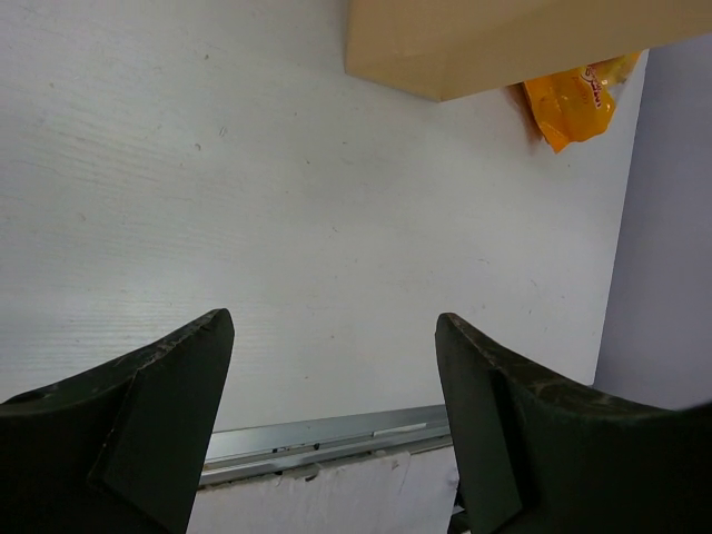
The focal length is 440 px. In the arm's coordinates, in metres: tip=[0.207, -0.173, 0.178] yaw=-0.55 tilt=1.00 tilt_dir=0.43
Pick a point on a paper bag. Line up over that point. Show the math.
Paper bag: at (431, 49)
Where the gripper would land: (171, 276)
Gap right in the picture ≈ 0.142 m
Gap up in the picture ≈ 0.146 m
Picture right, in the arm's axes = (cos(yaw), sin(yaw)) = (cos(-0.55), sin(-0.55)) = (0.853, -0.523)
Picture up, in the arm's axes = (-sin(yaw), cos(yaw)) = (0.523, 0.853)
Move = gap right × picture right + gap up × picture up = 0.142 × (0.853, -0.523) + 0.146 × (0.523, 0.853) = (0.197, 0.050) m
Target = tip + move = (0.207, -0.173) + (0.197, 0.050) = (0.404, -0.123) m
Distance to move = √(0.197² + 0.050²) = 0.203 m
Lined up to begin with (within 0.02 m)? 0.203 ≥ 0.02, so no
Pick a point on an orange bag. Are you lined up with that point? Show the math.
Orange bag: at (572, 102)
Where the gripper would land: (171, 276)
Gap right in the picture ≈ 0.391 m
Gap up in the picture ≈ 0.158 m
Picture right, in the arm's axes = (cos(yaw), sin(yaw)) = (cos(-0.55), sin(-0.55)) = (0.853, -0.523)
Picture up, in the arm's axes = (-sin(yaw), cos(yaw)) = (0.523, 0.853)
Move = gap right × picture right + gap up × picture up = 0.391 × (0.853, -0.523) + 0.158 × (0.523, 0.853) = (0.416, -0.070) m
Target = tip + move = (0.207, -0.173) + (0.416, -0.070) = (0.623, -0.243) m
Distance to move = √(0.416² + (-0.070)²) = 0.422 m
Lined up (within 0.02 m)? 0.422 ≥ 0.02, so no
